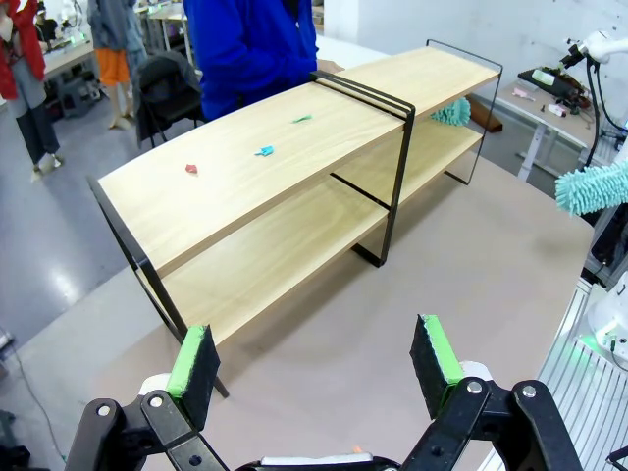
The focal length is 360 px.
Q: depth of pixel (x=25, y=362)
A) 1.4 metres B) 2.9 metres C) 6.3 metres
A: A
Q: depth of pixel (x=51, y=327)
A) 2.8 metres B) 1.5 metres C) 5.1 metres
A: B
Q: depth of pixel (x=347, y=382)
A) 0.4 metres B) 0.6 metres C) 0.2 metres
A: B
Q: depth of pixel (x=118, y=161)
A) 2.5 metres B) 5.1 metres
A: A
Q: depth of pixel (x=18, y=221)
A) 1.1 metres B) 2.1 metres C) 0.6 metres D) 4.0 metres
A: B
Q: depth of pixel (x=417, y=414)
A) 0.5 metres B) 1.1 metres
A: A
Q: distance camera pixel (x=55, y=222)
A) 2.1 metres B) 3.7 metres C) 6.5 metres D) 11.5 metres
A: A
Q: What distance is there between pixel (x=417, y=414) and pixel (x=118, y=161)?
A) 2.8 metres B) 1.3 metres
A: A
